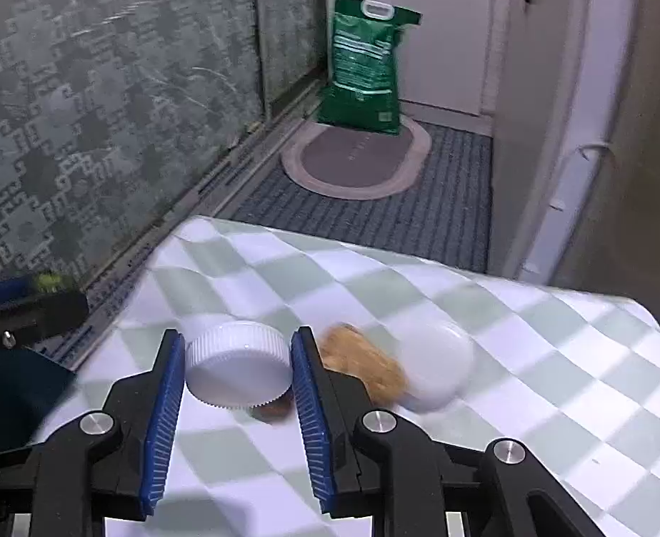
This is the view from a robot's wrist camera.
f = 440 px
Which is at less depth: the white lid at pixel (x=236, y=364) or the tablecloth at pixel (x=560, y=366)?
The white lid
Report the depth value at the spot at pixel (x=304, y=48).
Approx. 50.8 inches
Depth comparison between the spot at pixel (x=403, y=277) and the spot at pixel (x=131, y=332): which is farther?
The spot at pixel (x=403, y=277)
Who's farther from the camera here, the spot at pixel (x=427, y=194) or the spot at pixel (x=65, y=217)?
The spot at pixel (x=427, y=194)
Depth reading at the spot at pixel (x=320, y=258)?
Approx. 9.7 inches
